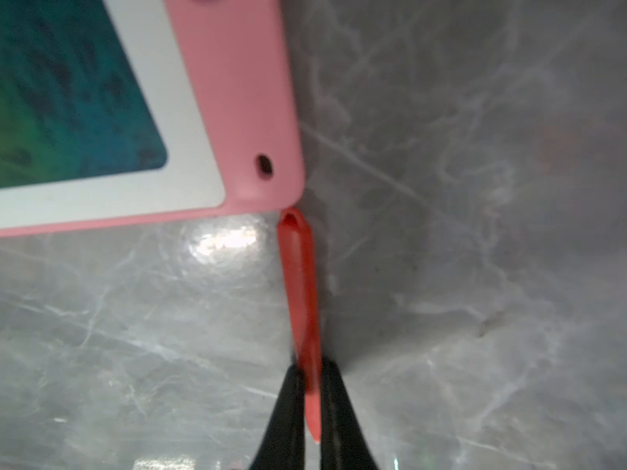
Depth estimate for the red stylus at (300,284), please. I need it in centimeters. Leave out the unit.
6
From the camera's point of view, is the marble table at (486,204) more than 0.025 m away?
Yes.
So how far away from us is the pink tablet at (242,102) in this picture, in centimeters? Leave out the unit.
4
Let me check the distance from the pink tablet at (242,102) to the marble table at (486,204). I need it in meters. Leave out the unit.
0.05
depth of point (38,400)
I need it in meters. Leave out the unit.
0.11
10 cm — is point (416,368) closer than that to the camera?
Yes.
